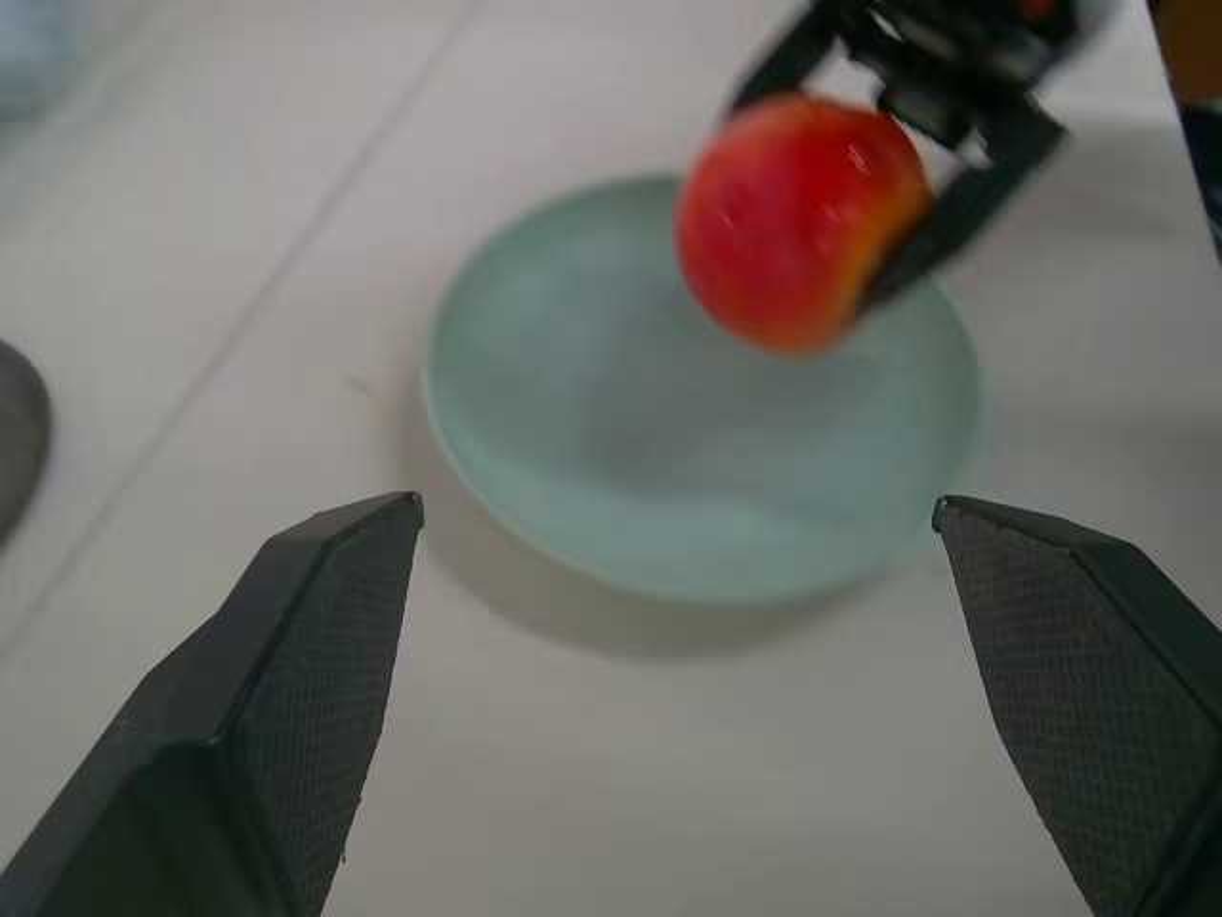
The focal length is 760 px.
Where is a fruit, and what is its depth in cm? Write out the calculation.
Position in the image: (795, 201)
Endpoints: (703, 153), (875, 266)
Span in the image = √((875 - 703)² + (266 - 153)²) = 206 px
Real span ≈ 6.0 cm
Depth = focal length · real span / span in the image = 760 · 6.0 / 206 = 22.1 cm
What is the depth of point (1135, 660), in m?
0.066
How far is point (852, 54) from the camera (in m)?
0.235
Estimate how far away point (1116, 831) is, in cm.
6.8
